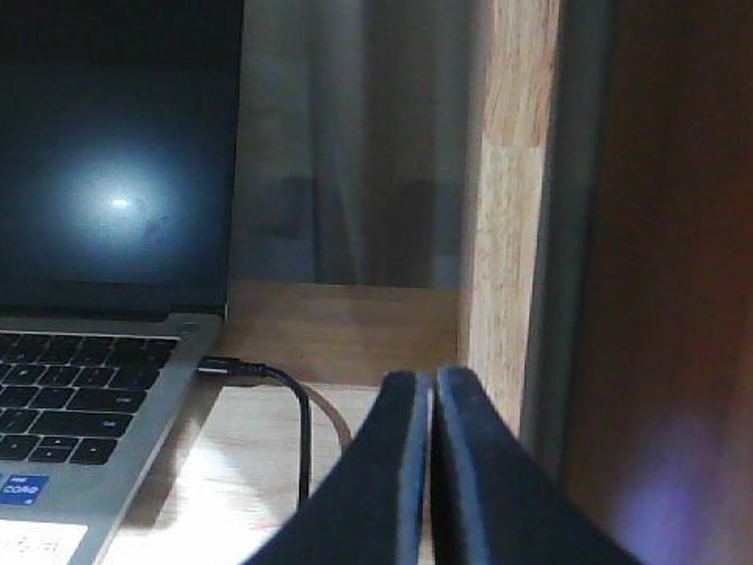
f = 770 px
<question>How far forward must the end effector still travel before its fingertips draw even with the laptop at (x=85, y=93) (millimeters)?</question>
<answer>392 mm.</answer>
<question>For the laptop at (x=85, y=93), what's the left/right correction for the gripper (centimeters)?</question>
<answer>20.9 cm to the left.</answer>
